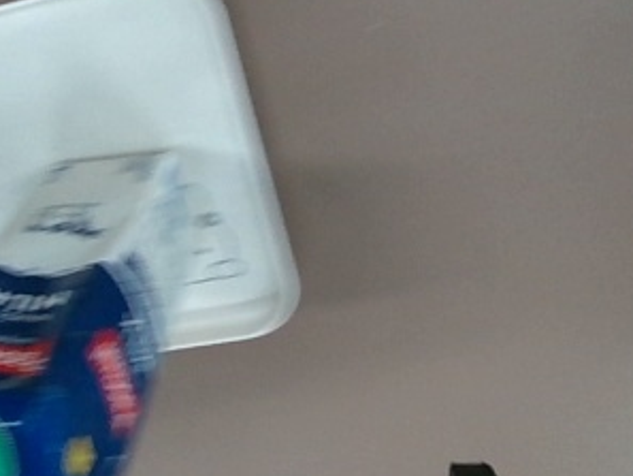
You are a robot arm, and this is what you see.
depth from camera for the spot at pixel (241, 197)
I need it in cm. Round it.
45 cm

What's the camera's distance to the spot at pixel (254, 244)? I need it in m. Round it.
0.46 m

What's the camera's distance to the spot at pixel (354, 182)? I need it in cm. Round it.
45 cm

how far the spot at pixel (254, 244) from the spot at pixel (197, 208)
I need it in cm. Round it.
4 cm

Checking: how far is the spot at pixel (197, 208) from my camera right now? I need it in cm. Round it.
46 cm

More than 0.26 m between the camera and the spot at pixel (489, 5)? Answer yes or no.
Yes

